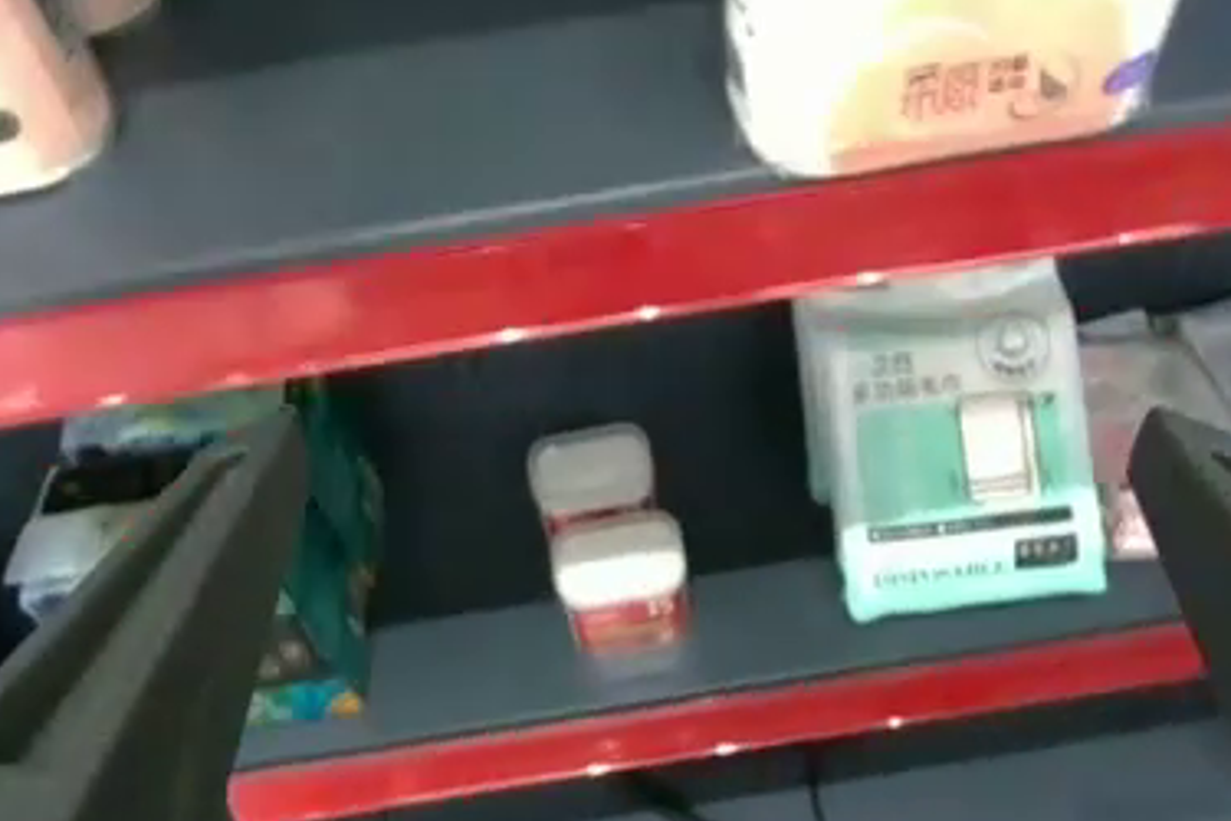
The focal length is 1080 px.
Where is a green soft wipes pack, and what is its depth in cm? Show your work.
Pixel: (950, 438)
Edges: (822, 459), (1085, 424)
Span in the image = √((1085 - 822)² + (459 - 424)²) = 265 px
Physical span ≈ 17.7 cm
Depth = focal length · physical span / span in the image = 1080 · 17.7 / 265 = 72.1 cm
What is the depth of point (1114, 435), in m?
0.75
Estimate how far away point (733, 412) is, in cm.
83.0
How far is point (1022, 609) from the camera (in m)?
0.71
